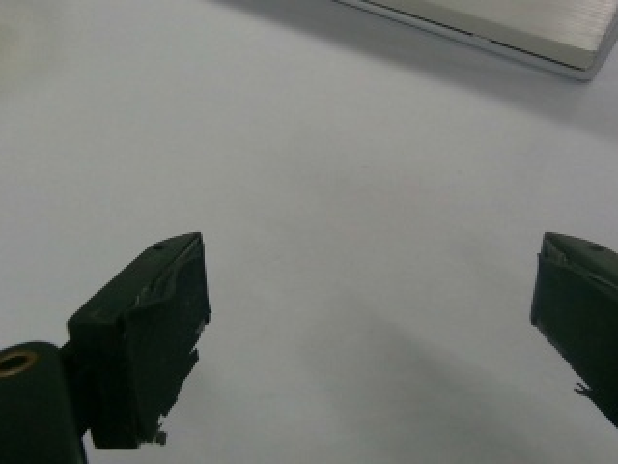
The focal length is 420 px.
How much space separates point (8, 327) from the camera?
14.7 cm

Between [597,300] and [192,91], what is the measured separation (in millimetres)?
197

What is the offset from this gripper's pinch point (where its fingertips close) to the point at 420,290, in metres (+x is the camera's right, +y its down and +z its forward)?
(0.024, 0.014, 0.035)

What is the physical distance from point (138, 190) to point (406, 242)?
112mm

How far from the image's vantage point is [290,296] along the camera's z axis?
14.8 cm

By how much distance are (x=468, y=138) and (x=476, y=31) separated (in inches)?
2.95

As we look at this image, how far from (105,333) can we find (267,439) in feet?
0.258

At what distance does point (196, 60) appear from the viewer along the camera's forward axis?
0.228 m

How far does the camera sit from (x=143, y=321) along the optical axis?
0.067 meters

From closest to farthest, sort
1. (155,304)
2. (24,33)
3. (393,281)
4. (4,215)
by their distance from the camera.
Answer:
(155,304) → (393,281) → (4,215) → (24,33)

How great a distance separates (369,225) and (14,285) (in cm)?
13.1

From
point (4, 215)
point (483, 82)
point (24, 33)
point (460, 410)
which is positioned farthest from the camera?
point (24, 33)

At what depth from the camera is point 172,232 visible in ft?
0.544

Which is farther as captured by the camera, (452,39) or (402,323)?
(452,39)

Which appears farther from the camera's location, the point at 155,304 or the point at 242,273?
the point at 242,273

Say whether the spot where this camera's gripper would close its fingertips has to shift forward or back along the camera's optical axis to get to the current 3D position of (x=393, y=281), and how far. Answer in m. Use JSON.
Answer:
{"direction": "forward", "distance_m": 0.038}

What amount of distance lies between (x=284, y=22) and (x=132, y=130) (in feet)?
0.368

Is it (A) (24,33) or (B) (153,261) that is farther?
(A) (24,33)

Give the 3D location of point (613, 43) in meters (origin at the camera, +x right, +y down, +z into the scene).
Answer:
(0.150, -0.093, 0.196)

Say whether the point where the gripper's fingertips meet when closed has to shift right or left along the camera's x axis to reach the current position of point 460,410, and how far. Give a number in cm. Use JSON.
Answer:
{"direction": "right", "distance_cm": 3.0}

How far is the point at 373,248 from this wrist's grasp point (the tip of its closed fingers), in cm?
4.6

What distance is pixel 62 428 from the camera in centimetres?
4.9

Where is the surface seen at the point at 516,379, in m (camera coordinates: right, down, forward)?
(0.065, 0.046, 0.128)

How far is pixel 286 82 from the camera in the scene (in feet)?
0.704

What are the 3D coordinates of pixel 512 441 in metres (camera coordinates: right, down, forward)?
(0.059, 0.061, 0.118)

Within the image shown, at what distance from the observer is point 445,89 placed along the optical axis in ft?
0.678

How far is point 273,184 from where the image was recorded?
0.580ft
